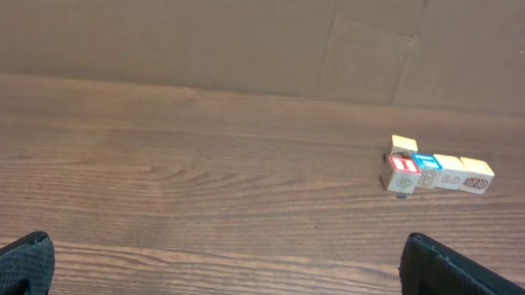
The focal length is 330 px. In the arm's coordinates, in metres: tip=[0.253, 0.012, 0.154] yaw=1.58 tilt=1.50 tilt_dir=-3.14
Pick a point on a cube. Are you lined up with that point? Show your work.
Cube: pixel (479, 178)
Going straight down, the gripper lands: below the image
Offset right in the image ≈ 0.322 m
Offset up in the image ≈ 0.249 m
Image right, in the arm's axes = (cos(yaw), sin(yaw)) = (cos(1.58), sin(1.58)) = (-0.009, 1.000)
Image up, in the arm's axes = (-sin(yaw), cos(yaw)) = (-1.000, -0.009)
Move = offset right × image right + offset up × image up = 0.322 × (-0.009, 1.000) + 0.249 × (-1.000, -0.009) = (-0.252, 0.320) m
New position = tip + move = (0.253, 0.012) + (-0.252, 0.320) = (0.001, 0.332) m
Distance to move = √((-0.252)² + 0.320²) = 0.407 m
Lined up (within 0.02 m)? 0.407 ≥ 0.02, so no
